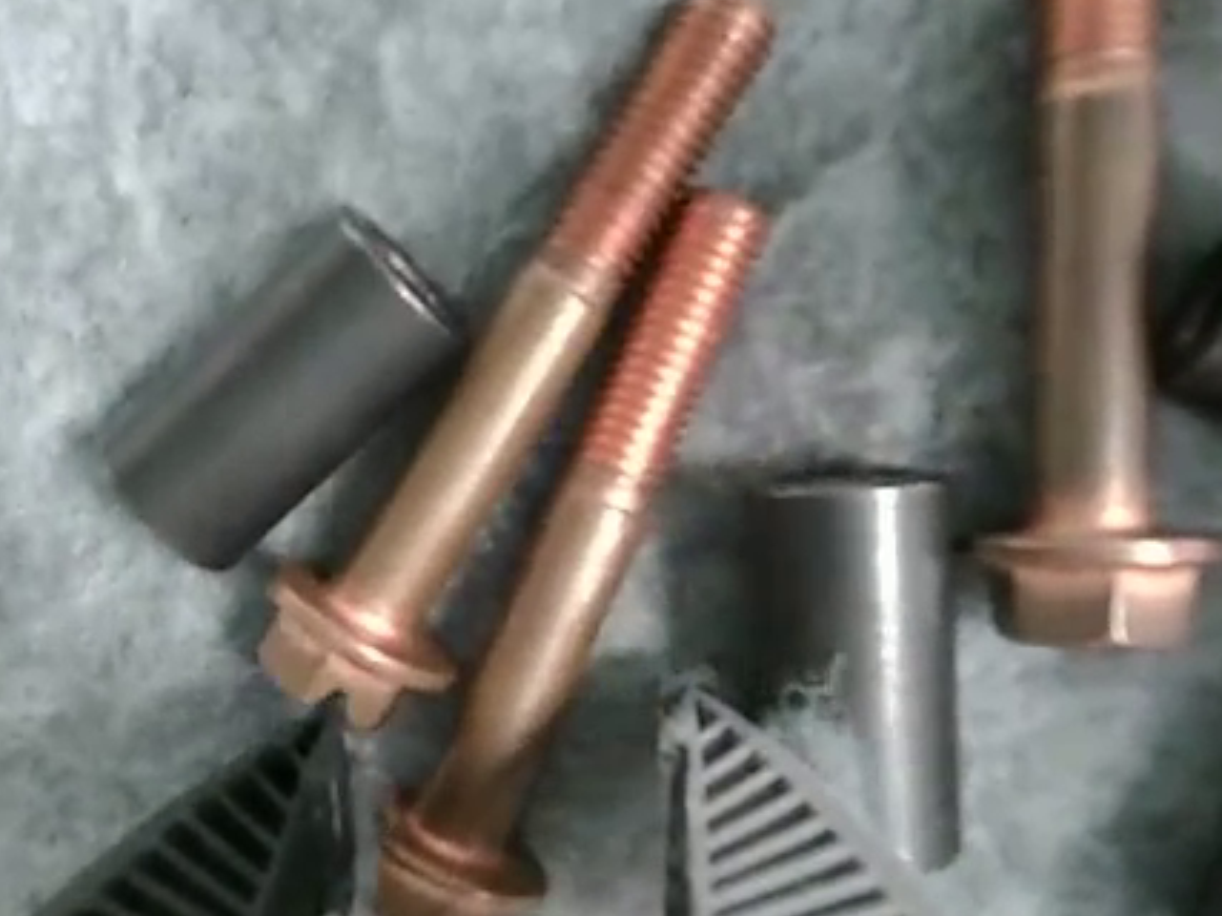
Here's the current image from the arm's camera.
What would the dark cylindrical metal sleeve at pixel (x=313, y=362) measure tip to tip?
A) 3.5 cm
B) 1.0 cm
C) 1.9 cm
A
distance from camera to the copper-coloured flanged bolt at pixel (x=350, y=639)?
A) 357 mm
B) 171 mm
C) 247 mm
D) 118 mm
D
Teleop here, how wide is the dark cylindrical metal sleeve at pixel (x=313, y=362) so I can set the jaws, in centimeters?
1.7 cm.
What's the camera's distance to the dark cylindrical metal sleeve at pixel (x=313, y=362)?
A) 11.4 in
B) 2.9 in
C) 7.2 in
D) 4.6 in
D
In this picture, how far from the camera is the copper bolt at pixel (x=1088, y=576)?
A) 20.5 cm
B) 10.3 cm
B
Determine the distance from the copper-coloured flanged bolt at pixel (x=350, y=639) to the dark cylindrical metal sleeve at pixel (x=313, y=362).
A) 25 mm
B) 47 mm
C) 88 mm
A
